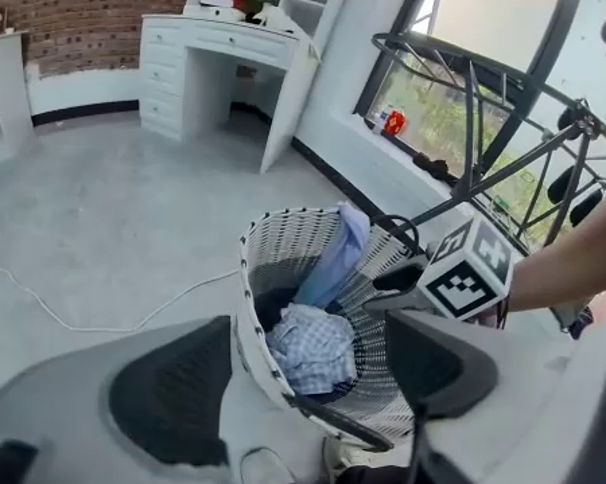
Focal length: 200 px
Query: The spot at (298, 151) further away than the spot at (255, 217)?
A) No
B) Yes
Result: B) Yes
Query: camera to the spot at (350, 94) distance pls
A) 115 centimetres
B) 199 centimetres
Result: A) 115 centimetres
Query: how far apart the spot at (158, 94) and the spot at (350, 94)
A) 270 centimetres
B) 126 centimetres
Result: B) 126 centimetres
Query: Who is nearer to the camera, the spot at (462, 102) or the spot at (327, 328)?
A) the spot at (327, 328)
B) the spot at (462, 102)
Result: A) the spot at (327, 328)
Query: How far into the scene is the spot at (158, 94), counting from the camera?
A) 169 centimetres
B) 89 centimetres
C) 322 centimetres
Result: B) 89 centimetres
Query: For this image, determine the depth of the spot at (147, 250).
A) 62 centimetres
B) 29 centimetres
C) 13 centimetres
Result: A) 62 centimetres
